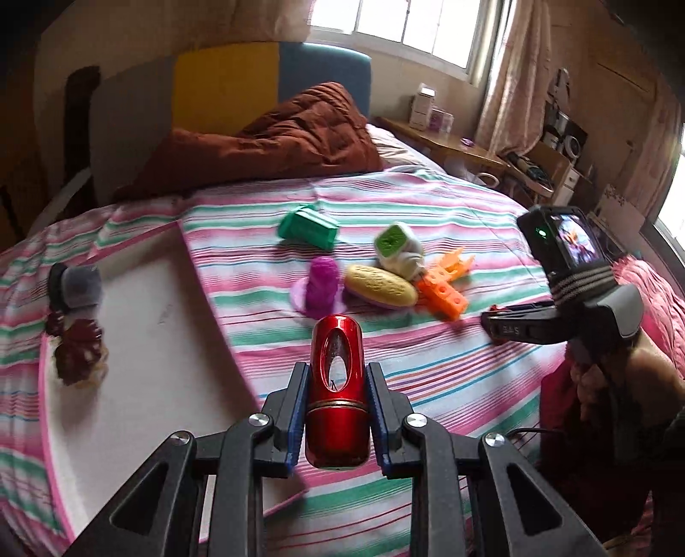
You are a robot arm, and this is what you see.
Give the pixel coordinates of the shiny red metal cylinder. -> column 337, row 398
Compute the depth of the spot at pixel column 286, row 202 in camera coordinates. Give it in mm. Just the number. -> 370
what is distance of the spot at pixel column 433, row 504 to the camera
Give it in mm. Just the number. -> 43
Estimate the camera's range to the brown quilt near column 274, row 137. Give it in mm. Just the number. -> 401
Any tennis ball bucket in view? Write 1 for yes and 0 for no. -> 0
